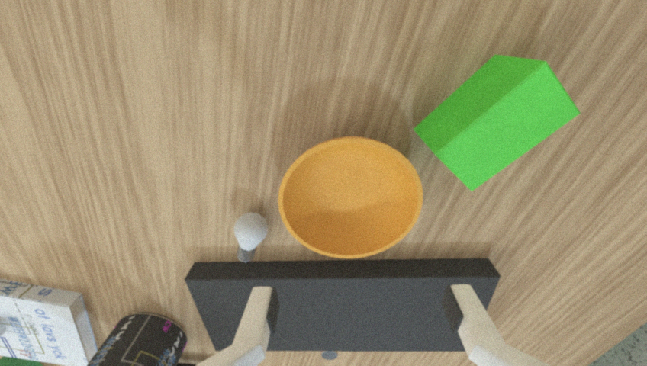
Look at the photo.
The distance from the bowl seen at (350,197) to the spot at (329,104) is 7.0 cm.
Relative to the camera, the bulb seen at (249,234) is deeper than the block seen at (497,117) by 6.5 cm.
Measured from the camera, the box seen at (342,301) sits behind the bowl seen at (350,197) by 3.3 cm.
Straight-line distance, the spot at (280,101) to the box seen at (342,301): 17.3 cm.
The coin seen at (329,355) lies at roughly 30.8 cm from the camera.
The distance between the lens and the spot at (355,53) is 15.4 cm.
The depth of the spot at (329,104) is 16.8 cm.
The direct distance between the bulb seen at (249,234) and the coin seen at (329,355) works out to 21.0 cm.
